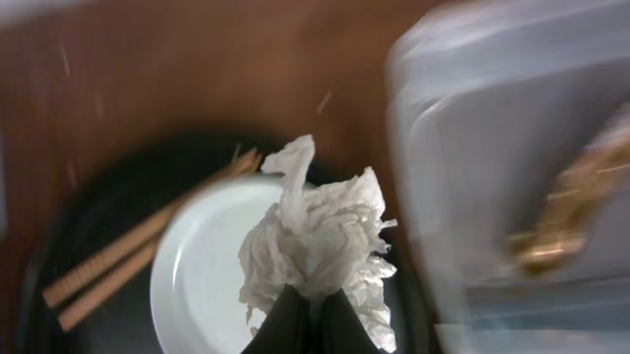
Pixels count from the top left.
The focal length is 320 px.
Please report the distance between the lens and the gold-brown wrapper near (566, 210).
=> About 23.4 cm.
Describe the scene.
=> A crumpled white tissue is held at the dark gripper tips, above a round white object on a dark round surface. Two thin wooden sticks lie to the left, and a pale grey bin or tray on the right has a shiny gold-brown item in it. The background is a blurry brown surface.
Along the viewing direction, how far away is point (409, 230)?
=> About 25.0 cm.
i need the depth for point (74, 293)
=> About 28.8 cm.
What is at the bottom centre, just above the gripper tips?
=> A crumpled white tissue
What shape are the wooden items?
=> They are long, thin, straight sticks.
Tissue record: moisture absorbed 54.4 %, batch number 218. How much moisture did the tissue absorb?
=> The tissue absorbed 54.4 % moisture.
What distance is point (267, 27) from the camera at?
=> About 28.1 cm.
